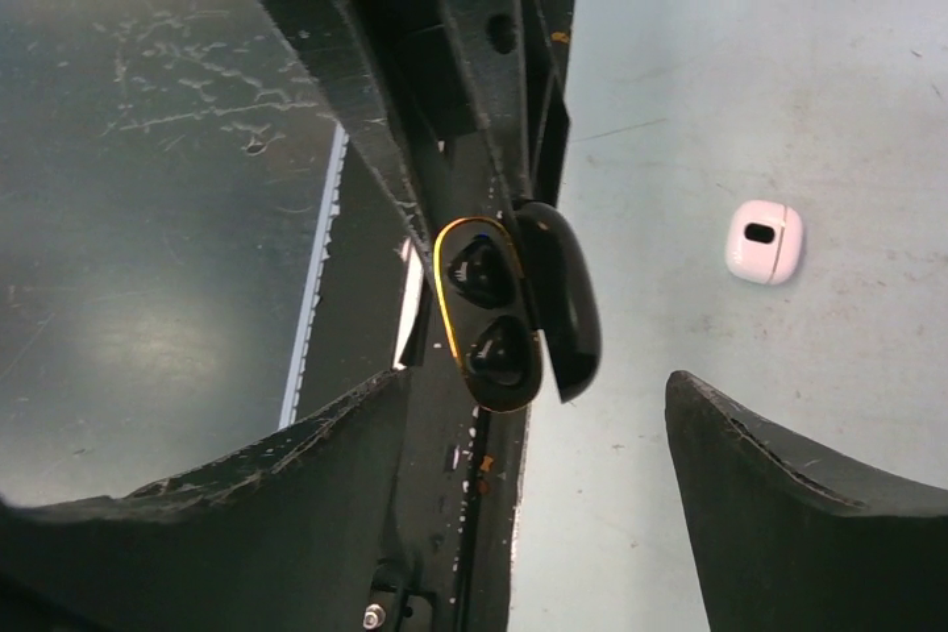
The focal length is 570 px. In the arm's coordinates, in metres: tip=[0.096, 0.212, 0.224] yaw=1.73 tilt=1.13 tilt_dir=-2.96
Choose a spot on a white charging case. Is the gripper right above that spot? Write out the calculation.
White charging case: at (768, 229)
Spot straight below the gripper: (532, 386)
Offset right in the image: about 0.137 m
Offset up in the image: about 0.120 m
Image right, in the arm's axes = (cos(yaw), sin(yaw)) = (cos(1.73), sin(1.73)) = (-0.159, 0.987)
Image up, in the arm's axes = (-sin(yaw), cos(yaw)) = (-0.987, -0.159)
Move = offset right * image right + offset up * image up = 0.137 * (-0.159, 0.987) + 0.120 * (-0.987, -0.159) = (-0.140, 0.116) m
New position = tip + move = (0.096, 0.212) + (-0.140, 0.116) = (-0.044, 0.328) m
Length of the move = sqrt((-0.140)^2 + 0.116^2) = 0.182 m
Lined up (within 0.02 m)? 0.182 >= 0.02, so no
